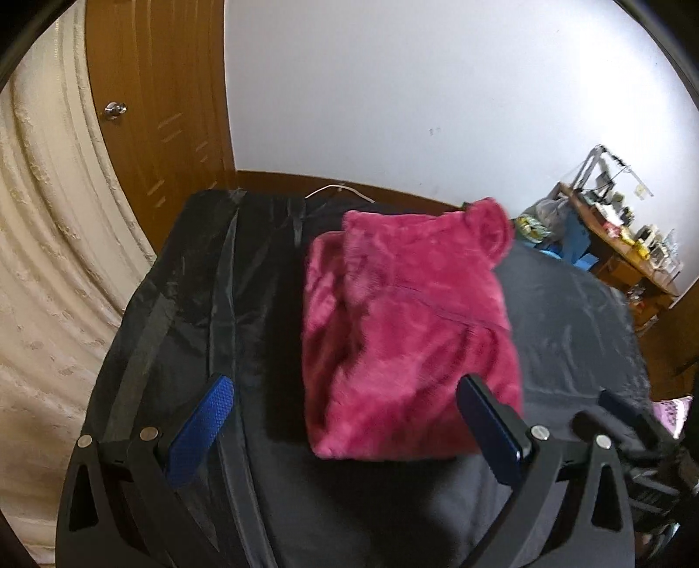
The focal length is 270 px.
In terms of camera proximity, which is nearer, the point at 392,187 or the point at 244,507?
the point at 244,507

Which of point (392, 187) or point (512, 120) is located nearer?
point (512, 120)

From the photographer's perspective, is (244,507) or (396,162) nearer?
(244,507)

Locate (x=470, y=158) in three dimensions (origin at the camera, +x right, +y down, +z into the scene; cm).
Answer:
(73.0, -80.2, 130.6)

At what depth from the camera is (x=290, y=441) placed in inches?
10.47

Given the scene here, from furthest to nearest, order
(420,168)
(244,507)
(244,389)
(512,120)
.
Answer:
(420,168), (512,120), (244,389), (244,507)

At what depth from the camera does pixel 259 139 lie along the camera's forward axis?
57.30 inches

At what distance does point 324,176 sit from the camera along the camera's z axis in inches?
64.19

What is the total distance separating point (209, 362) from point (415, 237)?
31.1 centimetres

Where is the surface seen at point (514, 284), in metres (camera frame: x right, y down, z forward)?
(0.315, -0.021, 0.431)

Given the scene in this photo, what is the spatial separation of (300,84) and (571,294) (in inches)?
60.86

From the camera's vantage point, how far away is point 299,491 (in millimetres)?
234

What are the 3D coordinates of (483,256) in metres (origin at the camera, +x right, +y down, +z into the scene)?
(0.195, -0.056, 0.342)

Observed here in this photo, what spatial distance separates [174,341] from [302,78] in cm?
147.8

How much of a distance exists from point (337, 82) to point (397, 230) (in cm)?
130.5

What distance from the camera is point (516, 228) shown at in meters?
1.491

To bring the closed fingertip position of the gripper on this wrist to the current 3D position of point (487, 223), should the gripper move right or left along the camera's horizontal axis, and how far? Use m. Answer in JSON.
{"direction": "right", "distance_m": 0.219}

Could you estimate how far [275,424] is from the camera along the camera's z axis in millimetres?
275

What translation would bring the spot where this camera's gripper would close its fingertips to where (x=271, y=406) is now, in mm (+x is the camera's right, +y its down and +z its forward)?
(-84, 93, 155)

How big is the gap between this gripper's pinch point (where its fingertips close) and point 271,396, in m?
0.200

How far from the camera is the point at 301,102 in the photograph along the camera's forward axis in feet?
4.023

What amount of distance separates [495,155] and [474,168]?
159 mm

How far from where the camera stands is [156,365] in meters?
0.291

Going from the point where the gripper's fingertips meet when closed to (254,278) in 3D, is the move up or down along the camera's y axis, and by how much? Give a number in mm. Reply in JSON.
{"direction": "up", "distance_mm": 60}

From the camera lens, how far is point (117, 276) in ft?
2.021

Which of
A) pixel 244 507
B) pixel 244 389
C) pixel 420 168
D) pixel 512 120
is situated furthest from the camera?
pixel 420 168

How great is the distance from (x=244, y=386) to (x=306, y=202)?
0.337m
